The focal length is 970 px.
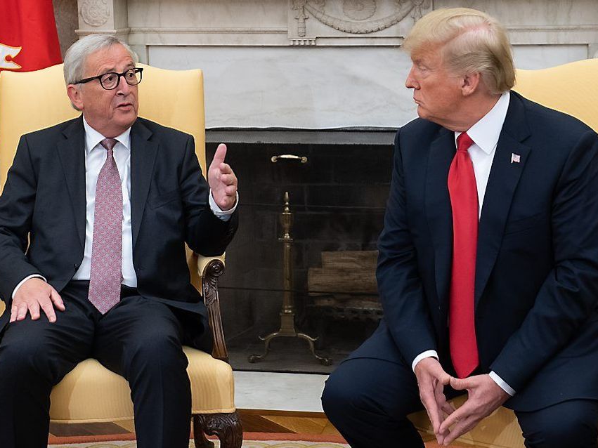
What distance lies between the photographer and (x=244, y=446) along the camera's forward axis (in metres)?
2.99

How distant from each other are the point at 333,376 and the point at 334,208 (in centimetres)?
172

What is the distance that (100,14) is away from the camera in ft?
12.6

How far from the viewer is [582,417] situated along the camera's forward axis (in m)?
1.90

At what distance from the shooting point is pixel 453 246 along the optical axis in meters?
2.12

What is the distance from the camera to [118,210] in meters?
2.54

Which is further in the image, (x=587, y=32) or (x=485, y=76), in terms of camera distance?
(x=587, y=32)

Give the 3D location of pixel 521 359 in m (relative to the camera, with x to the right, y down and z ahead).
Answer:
(0.46, 0.28, 1.99)

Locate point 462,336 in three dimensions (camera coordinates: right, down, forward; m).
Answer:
(0.36, 0.24, 2.12)

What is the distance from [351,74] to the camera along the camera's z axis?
154 inches

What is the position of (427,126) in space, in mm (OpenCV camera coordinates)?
(297, -225, 2252)

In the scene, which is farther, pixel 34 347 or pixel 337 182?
pixel 337 182

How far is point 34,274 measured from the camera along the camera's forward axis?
2.42m

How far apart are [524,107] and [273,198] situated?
6.00ft

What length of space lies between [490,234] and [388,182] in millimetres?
1668

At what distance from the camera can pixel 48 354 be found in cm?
224

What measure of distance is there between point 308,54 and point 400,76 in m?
0.38

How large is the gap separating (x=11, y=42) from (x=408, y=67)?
1.51 meters

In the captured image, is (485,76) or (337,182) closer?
(485,76)

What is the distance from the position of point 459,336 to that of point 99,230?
3.22ft

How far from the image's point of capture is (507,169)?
208cm
